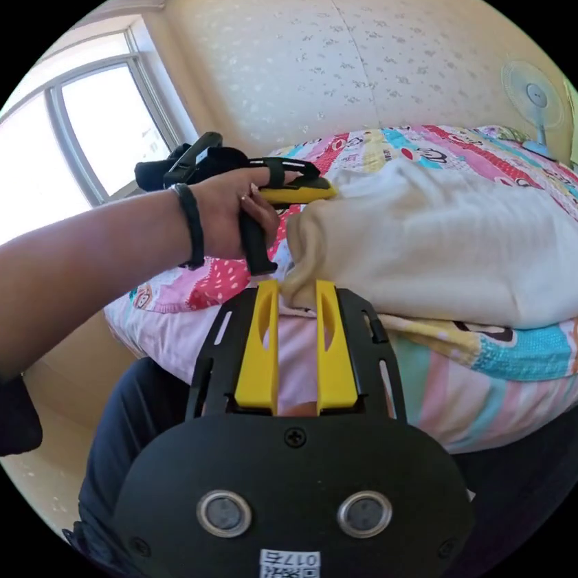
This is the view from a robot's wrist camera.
**Is the surface at (222,364) nearer the camera than the surface at (388,304) is?**
yep

**What's the z-distance of the surface at (233,187) from the camera, in metres? Roughly is fine.**
The surface at (233,187) sits 0.15 m from the camera.

**Could you figure out which of the surface at (284,147) and the surface at (427,390) is farther away?**
Comparing how far the surface at (284,147) and the surface at (427,390) are from the camera, the farther is the surface at (284,147).

**Depth to the surface at (298,366), please. [metres] Roughly is fine.**
From the viewpoint of this photo, the surface at (298,366) is 0.15 m away.

**Q: distance between the surface at (427,390) and the surface at (222,364), in metres? Roughly is fine.**
From the surface at (427,390) to the surface at (222,364) it is 0.14 m.

**Estimate the distance that separates the surface at (233,187) and the surface at (388,304). [metres] Roughly is fine.**
The segment joining the surface at (233,187) and the surface at (388,304) has a length of 0.16 m.

